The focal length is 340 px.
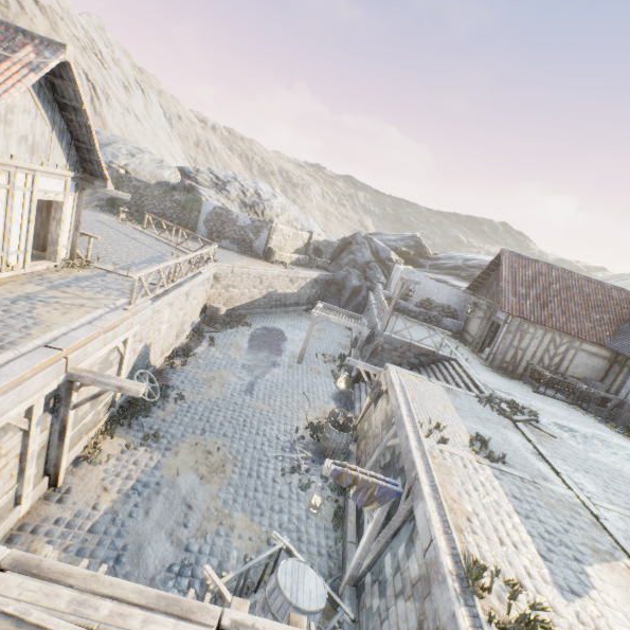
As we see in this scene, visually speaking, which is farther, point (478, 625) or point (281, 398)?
point (281, 398)

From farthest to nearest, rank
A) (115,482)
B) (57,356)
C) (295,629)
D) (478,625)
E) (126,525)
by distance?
(115,482) → (126,525) → (57,356) → (478,625) → (295,629)

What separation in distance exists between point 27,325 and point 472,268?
120 ft

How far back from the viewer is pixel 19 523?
6.77m

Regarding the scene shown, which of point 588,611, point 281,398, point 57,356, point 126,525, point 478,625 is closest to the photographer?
point 478,625

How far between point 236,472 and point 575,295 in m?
18.9

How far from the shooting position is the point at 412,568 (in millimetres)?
5915

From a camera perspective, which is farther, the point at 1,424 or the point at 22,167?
the point at 22,167

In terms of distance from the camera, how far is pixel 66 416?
723 centimetres

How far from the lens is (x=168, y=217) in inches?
1055

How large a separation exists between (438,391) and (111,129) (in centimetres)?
5658

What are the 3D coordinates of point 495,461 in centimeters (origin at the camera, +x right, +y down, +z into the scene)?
(443, 359, 833)

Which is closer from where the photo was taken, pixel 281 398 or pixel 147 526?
pixel 147 526

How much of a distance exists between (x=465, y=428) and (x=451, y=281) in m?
24.7

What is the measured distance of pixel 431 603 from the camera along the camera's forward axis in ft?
16.7

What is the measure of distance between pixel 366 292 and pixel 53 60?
25.8m

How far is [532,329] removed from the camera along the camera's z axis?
1691 centimetres

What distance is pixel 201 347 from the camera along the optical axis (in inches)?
655

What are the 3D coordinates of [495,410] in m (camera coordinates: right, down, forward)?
(6.36, 3.36, 11.96)

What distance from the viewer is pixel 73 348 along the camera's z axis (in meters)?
7.12

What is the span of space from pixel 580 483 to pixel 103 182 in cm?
1670

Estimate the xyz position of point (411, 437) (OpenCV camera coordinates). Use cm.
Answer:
(230, 293, 809)

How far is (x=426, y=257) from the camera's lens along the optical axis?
40.0 metres
